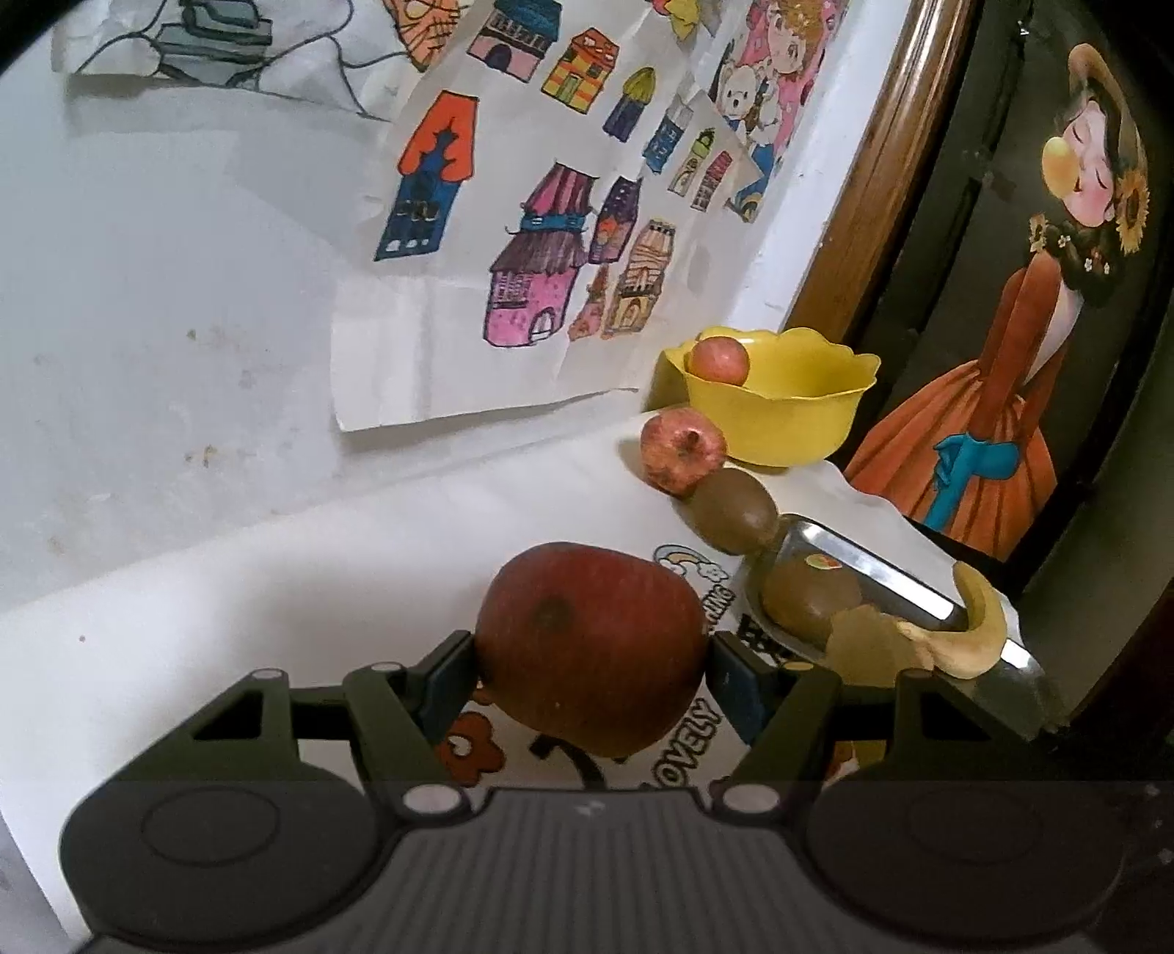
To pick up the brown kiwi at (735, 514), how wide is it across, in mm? ~61 millimeters
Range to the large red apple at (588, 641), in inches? ~4.7 inches
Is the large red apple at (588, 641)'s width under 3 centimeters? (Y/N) N
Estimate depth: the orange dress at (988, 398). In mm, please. ~827 millimeters
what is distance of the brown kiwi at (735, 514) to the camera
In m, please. ~0.340 meters
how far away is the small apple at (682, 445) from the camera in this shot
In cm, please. ~37.7 centimeters
